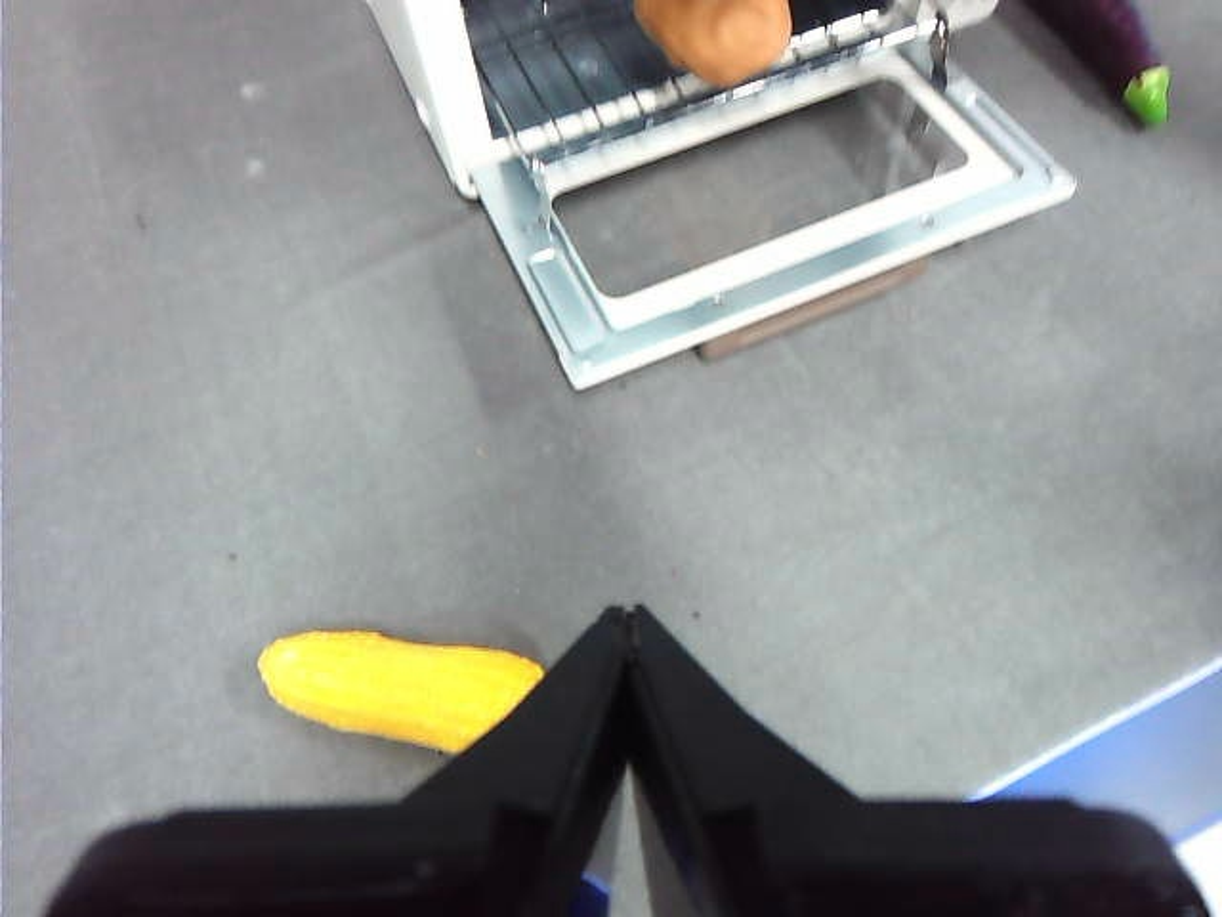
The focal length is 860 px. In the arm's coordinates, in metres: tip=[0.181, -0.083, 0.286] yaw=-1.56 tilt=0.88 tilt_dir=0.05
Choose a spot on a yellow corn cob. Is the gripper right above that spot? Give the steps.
Yellow corn cob: pixel (401, 690)
Where the gripper would land: (664, 859)
Error right in the picture ≈ -0.107 m
Error up in the picture ≈ 0.062 m
Picture right, in the arm's axes = (cos(yaw), sin(yaw)) = (cos(-1.56), sin(-1.56)) = (0.011, -1.000)
Picture up, in the arm's axes = (-sin(yaw), cos(yaw)) = (1.000, 0.011)
Move = error right · picture right + error up · picture up = -0.107 · (0.011, -1.000) + 0.062 · (1.000, 0.011) = (0.061, 0.108) m
Target = tip + move = (0.181, -0.083) + (0.061, 0.108) = (0.242, 0.025) m
Length of the move = √(0.061² + 0.108²) = 0.124 m
Lined up (within 0.02 m)? 0.124 ≥ 0.02, so no
